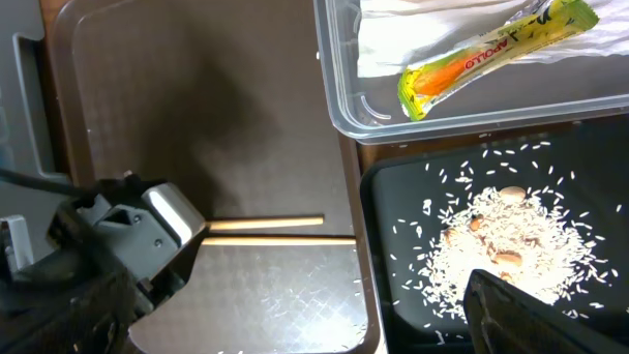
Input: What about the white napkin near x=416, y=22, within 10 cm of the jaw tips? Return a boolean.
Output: False
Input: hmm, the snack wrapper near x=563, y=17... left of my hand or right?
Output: Right.
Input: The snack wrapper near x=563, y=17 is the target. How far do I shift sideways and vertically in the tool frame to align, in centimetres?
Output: Right by 18.0 cm, up by 7.5 cm.
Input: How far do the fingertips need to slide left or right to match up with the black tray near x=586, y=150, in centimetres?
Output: Right by 22.2 cm.
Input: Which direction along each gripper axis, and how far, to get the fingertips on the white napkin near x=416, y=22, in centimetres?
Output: Right by 9.2 cm, up by 7.2 cm, forward by 21.1 cm.
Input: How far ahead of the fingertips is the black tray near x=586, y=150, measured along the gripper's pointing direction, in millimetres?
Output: Roughly 170 mm.
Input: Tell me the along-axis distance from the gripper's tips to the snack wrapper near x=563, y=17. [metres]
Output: Roughly 0.179 m.
